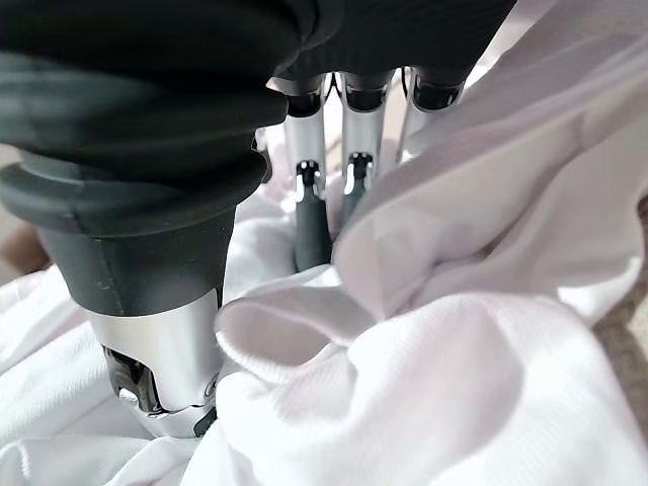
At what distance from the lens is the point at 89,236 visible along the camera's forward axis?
0.224 ft

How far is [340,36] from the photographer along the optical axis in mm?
87

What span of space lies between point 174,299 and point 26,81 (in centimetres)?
5.8

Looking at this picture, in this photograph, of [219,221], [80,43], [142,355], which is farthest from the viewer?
[142,355]

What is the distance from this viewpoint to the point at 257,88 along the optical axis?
0.197ft

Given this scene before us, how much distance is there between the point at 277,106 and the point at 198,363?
3.04 inches

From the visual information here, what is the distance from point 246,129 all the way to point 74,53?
0.032 meters

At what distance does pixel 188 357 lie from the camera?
0.100 m

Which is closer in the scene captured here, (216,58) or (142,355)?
(216,58)

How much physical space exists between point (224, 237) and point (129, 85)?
3.8 centimetres

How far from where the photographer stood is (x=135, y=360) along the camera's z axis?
10.1 cm

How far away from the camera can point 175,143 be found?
0.055 m

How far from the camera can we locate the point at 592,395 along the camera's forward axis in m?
0.071

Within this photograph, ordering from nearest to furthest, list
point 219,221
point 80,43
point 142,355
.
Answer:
point 80,43 < point 219,221 < point 142,355

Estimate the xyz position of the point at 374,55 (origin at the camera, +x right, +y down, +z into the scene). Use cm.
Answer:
(1.9, -6.3, 9.9)

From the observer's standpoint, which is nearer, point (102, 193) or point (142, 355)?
point (102, 193)

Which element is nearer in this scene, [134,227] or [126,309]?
[134,227]

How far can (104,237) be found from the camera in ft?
0.218

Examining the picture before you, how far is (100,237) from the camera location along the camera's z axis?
2.64 inches

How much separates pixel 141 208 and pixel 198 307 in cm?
4.8

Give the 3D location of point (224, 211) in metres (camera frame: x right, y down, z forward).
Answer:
(-0.019, -0.010, 0.067)

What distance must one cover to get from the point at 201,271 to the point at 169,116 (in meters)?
0.038

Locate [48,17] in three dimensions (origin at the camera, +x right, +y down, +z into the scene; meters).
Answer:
(-0.035, -0.032, 0.041)
